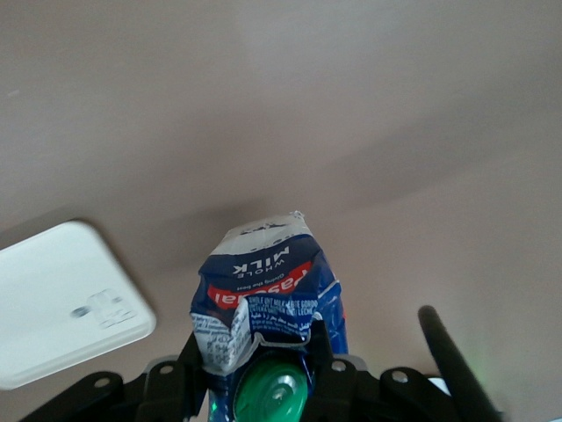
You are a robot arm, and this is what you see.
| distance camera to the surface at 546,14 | 41.1 centimeters |
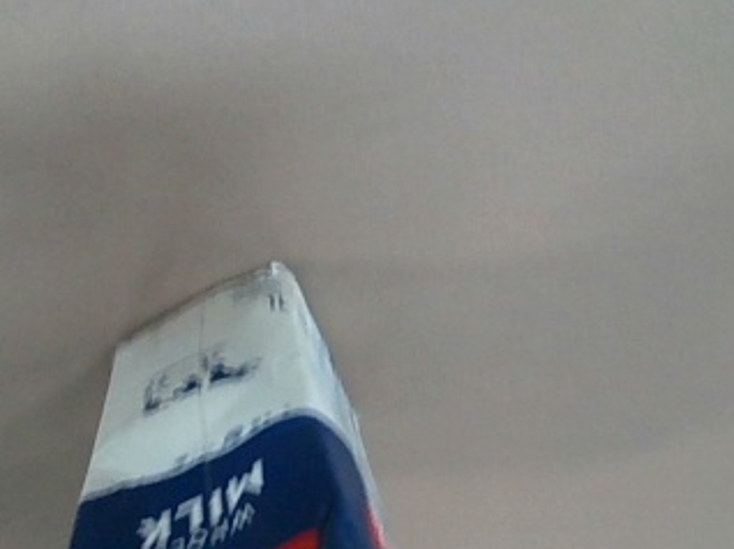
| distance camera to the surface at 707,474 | 38.2 centimeters |
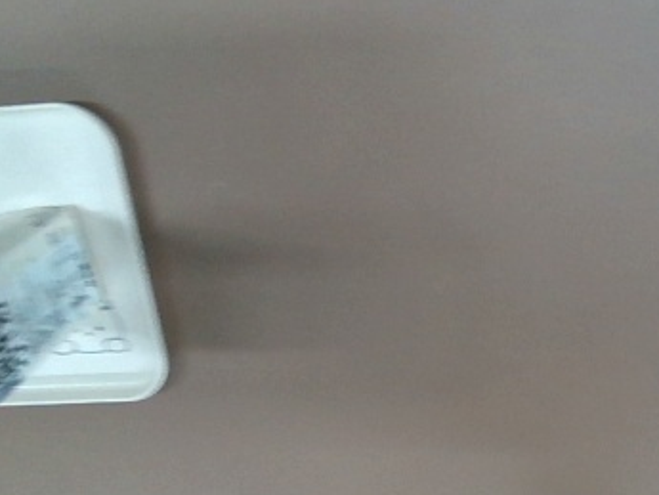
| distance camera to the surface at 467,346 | 51.6 centimeters |
